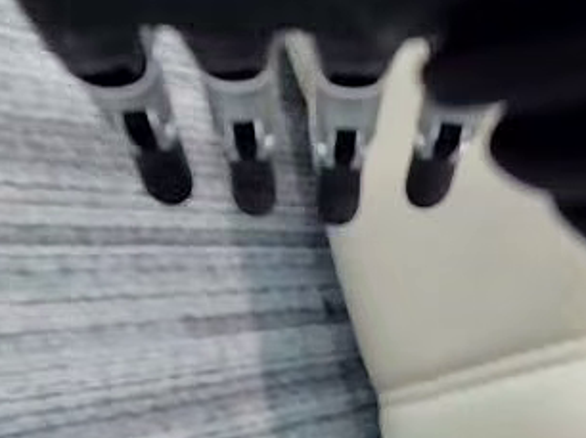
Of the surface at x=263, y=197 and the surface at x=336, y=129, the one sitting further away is the surface at x=263, y=197.
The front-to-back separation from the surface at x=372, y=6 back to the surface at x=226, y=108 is 7.7cm.
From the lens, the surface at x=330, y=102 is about 14.4cm away.
